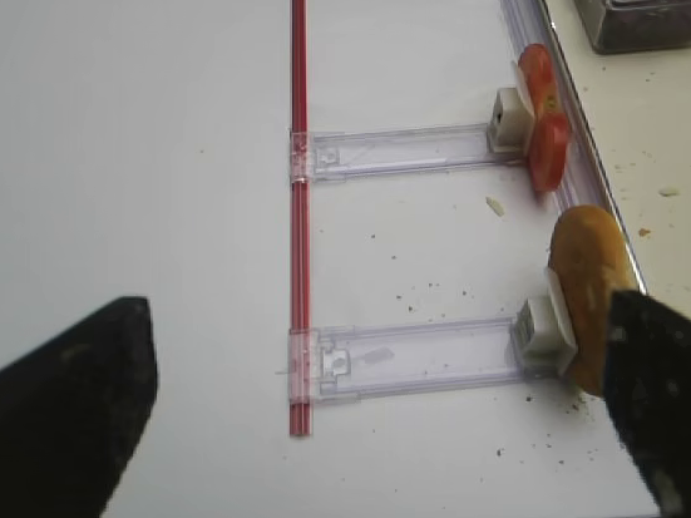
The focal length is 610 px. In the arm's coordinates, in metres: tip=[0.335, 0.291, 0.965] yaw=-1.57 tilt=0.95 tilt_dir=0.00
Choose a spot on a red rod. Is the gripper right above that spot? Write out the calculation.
Red rod: pixel (301, 289)
Going straight down, the gripper lands at: (375, 492)
Offset right in the picture ≈ -0.042 m
Offset up in the picture ≈ 0.107 m
Picture right, in the arm's axes = (cos(yaw), sin(yaw)) = (cos(-1.57), sin(-1.57)) = (0.001, -1.000)
Picture up, in the arm's axes = (-sin(yaw), cos(yaw)) = (1.000, 0.001)
Move = offset right · picture right + offset up · picture up = -0.042 · (0.001, -1.000) + 0.107 · (1.000, 0.001) = (0.107, 0.042) m
Goal = tip + move = (0.335, 0.291) + (0.107, 0.042) = (0.442, 0.333) m
Length of the move = √(0.107² + 0.042²) = 0.115 m
Lined up (within 0.02 m)? 0.115 ≥ 0.02, so no
